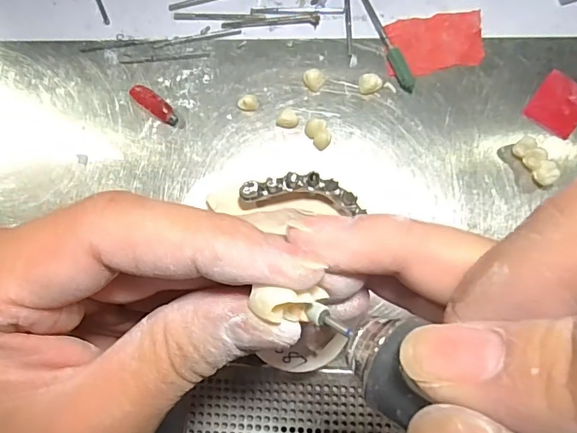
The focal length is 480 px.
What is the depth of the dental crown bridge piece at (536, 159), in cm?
20.7
